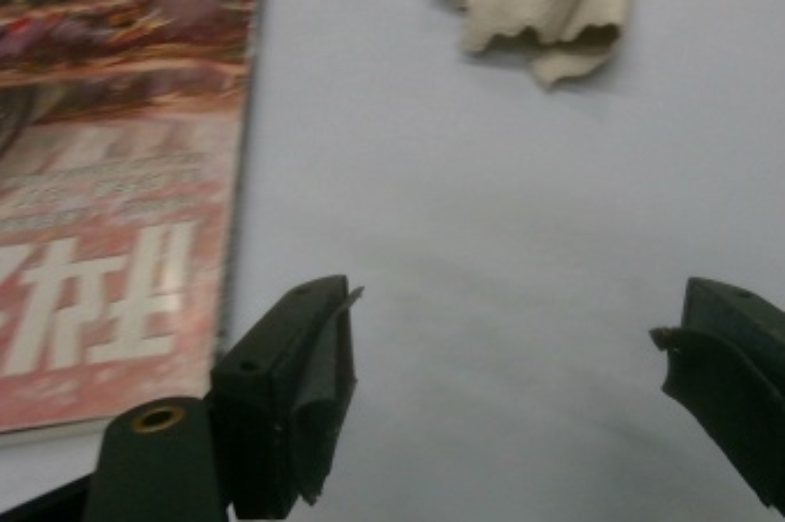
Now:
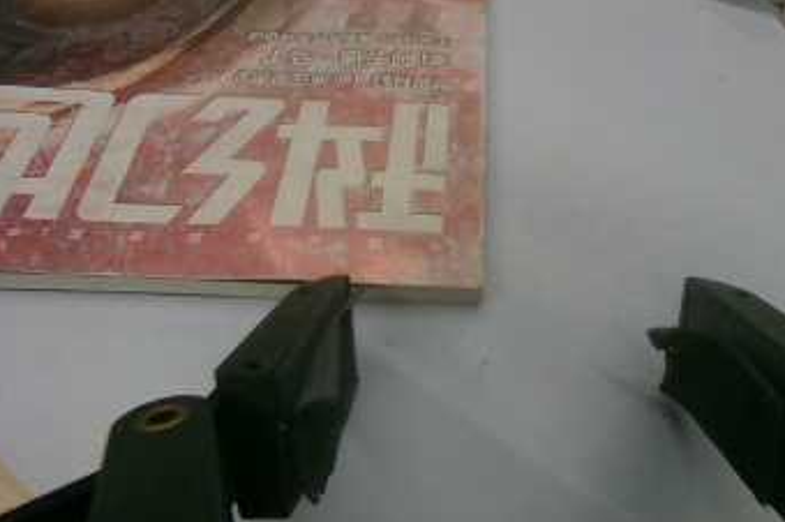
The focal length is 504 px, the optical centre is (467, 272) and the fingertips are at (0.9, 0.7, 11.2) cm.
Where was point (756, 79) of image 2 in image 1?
[504, 136]
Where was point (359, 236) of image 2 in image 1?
[88, 371]
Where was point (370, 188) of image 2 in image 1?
[106, 320]
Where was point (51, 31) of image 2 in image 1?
out of view
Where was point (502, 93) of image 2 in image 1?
[259, 195]
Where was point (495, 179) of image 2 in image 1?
[242, 284]
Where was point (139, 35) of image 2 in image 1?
out of view
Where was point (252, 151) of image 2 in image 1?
out of view
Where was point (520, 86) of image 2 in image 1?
[276, 185]
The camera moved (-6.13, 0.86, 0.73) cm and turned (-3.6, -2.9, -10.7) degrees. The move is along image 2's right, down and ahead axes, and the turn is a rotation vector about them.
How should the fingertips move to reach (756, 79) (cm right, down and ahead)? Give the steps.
In image 1: (504, 136)
Lens distortion: small
Without the rotation = (504, 136) rotated by (3.6, 2.9, 10.7) degrees = (559, 113)
Shift in x = 559 − 756 = -197 px
Pixels from centre = 559 − 467 = 92 px
Depth = (focal length × move right − pixels from centre × move ahead) ÷ shift = (504 × (-6.13) − 92 × 0.73) ÷ (-197) = (-3089.52 − 67.16) ÷ (-197) = -3156.68 ÷ (-197) = 16.0 cm
Right of the camera = (x − centre x) × depth ÷ focal length = (756 − 467) × 16.0 ÷ 504 = 9.2 cm
Down from the camera = (y − centre y) × depth ÷ focal length = (79 − 272) × 16.0 ÷ 504 = -6.1 cm
Offset = (right, down, depth) − fingertips = (9.2, -6.1, 16.0) − (0.9, 0.7, 11.2) = (8.3, -6.8, 4.8) cm
Would the fingertips close on that exact spot? no
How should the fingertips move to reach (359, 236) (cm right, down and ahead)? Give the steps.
In image 1: (88, 371)
Lens distortion: small
Without the rotation = (88, 371) rotated by (3.6, 2.9, 10.7) degrees = (120, 269)
Shift in x = 120 − 359 = -239 px
Pixels from centre = 120 − 467 = -347 px
Depth = (focal length × move right − pixels from centre × move ahead) ÷ shift = (504 × (-6.13) − (-347) × 0.73) ÷ (-239) = (-3089.52 − (-253.31)) ÷ (-239) = -2836.21 ÷ (-239) = 11.9 cm
Right of the camera = (x − centre x) × depth ÷ focal length = (359 − 467) × 11.9 ÷ 504 = -2.6 cm
Down from the camera = (y − centre y) × depth ÷ focal length = (236 − 272) × 11.9 ÷ 504 = -0.9 cm
Offset = (right, down, depth) − fingertips = (-2.6, -0.9, 11.9) − (0.9, 0.7, 11.2) = (-3.5, -1.6, 0.7) cm
Would the fingertips close on that exact spot? maybe
